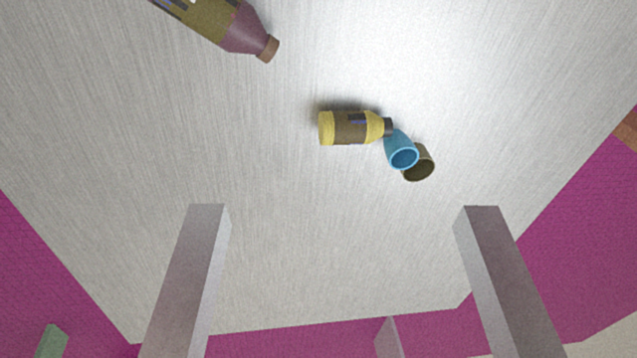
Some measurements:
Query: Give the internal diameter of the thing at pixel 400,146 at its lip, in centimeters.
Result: ~4 cm
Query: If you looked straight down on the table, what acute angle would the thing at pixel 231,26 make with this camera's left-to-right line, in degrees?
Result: ~40 deg
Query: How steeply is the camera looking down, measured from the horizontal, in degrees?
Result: ~44 deg
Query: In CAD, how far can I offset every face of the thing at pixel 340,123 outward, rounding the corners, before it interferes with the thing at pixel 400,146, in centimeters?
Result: ~1 cm
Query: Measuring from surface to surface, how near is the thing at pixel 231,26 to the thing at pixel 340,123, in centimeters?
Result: ~11 cm
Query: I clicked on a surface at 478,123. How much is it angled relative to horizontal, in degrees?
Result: ~0 deg
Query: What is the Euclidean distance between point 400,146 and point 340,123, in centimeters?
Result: ~10 cm
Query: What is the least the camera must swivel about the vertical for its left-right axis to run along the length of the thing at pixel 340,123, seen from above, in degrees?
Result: ~5 deg
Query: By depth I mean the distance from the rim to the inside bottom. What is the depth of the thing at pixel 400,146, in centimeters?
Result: ~5 cm
